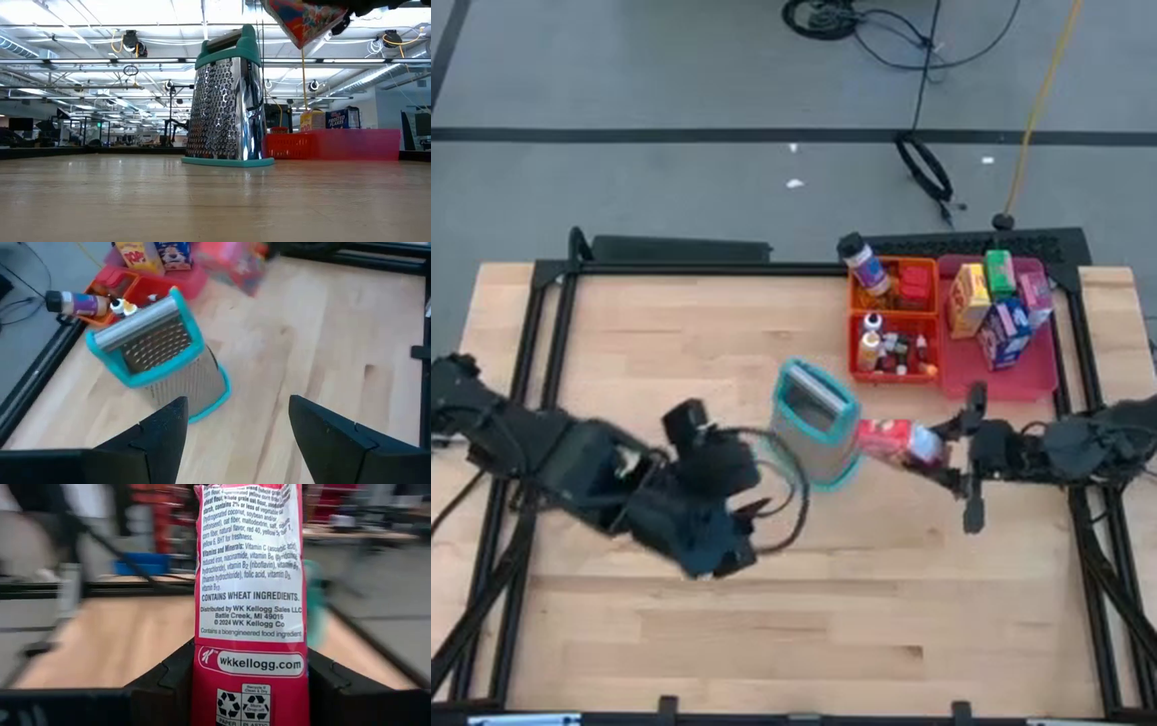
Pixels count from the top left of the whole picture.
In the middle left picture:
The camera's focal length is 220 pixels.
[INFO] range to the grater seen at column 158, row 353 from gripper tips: 18 cm
